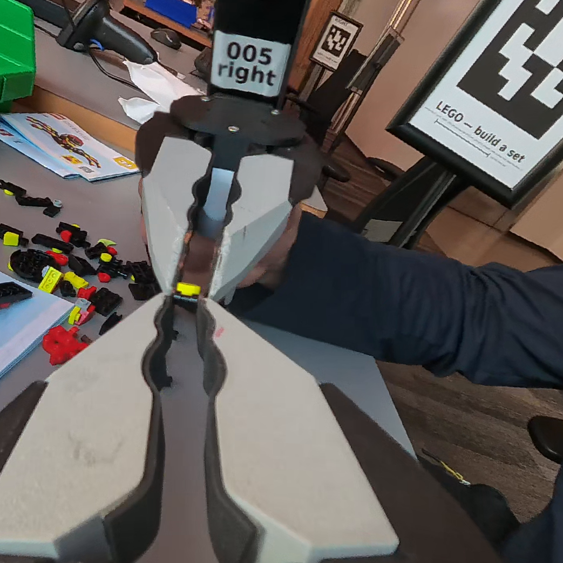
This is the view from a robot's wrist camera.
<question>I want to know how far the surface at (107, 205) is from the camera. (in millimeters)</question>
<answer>Around 395 millimeters.</answer>
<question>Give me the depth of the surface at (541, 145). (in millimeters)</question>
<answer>Around 795 millimeters.</answer>
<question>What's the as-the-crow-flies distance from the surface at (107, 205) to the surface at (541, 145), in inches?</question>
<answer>Around 26.8 inches.</answer>
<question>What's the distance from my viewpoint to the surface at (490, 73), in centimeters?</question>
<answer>Around 76.0 centimeters.</answer>
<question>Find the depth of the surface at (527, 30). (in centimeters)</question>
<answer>Around 73.9 centimeters.</answer>
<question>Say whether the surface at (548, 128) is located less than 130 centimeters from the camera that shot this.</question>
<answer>Yep.</answer>
